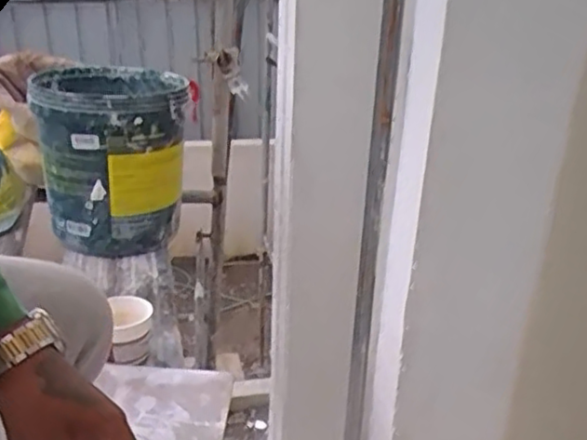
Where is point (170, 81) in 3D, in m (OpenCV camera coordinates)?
(-0.263, -0.297, 1.440)

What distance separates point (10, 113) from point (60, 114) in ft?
1.28

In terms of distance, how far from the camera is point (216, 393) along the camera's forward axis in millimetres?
924

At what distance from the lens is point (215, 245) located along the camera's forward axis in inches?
78.68

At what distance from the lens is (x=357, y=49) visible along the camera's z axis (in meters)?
1.46

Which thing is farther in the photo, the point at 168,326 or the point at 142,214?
the point at 142,214

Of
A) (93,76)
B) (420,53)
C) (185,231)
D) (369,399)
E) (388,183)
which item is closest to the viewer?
(420,53)

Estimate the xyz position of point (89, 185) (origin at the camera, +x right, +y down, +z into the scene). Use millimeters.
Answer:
(-385, -65, 1267)

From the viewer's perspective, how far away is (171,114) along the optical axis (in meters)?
1.28

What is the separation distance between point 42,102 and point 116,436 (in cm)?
89.8

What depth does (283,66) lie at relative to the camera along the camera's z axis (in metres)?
1.74

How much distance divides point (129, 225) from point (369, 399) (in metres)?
0.58

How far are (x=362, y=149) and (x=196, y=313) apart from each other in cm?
72.7

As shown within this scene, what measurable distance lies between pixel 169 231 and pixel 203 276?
0.58 m

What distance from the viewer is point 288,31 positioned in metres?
1.62

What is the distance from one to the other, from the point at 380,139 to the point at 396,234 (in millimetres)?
132

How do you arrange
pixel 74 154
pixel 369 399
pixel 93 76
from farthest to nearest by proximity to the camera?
pixel 93 76 > pixel 74 154 > pixel 369 399

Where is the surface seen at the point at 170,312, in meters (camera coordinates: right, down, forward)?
(-0.213, 0.160, 1.163)

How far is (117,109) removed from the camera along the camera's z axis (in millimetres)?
1211

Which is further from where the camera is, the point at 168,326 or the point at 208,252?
the point at 208,252

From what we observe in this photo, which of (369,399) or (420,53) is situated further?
(369,399)

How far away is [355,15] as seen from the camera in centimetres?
142.2

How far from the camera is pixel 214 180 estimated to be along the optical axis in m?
1.91
